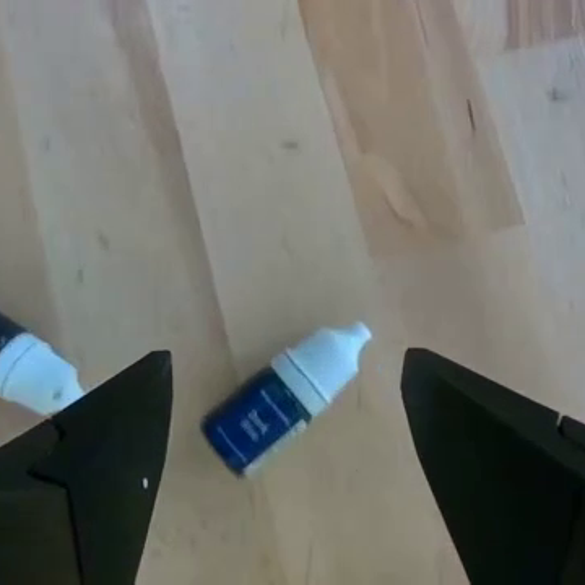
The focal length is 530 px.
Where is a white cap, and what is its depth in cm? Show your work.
Location: (314, 366)
Edges: (310, 337), (348, 383)
Span in pixels = √((348 - 310)² + (383 - 337)²) = 60 px
Physical span ≈ 1.5 cm
Depth = focal length × physical span / span in pixels = 530 × 1.5 / 60 = 13.2 cm
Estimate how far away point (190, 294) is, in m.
0.149
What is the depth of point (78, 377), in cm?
14.9
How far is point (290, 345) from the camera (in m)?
0.146
